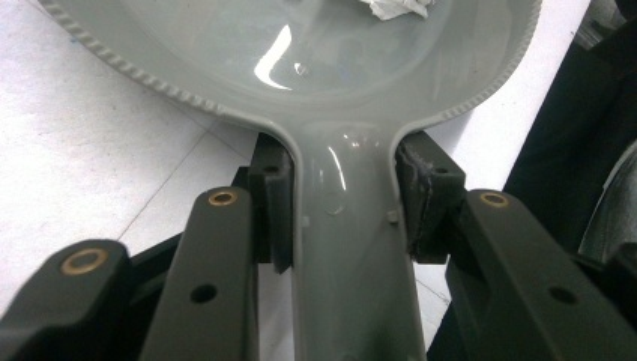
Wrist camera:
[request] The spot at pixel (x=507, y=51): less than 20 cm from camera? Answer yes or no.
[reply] Yes
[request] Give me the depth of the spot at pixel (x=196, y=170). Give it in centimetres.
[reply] 10.4 cm, roughly.
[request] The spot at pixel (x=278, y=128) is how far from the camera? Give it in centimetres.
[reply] Roughly 8.9 cm.
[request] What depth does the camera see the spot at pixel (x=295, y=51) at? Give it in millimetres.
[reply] Somewhere near 110 mm.
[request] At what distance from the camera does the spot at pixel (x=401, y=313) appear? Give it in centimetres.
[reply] Approximately 7.5 cm.
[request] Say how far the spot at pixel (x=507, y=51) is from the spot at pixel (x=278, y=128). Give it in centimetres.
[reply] Close to 8.3 cm.
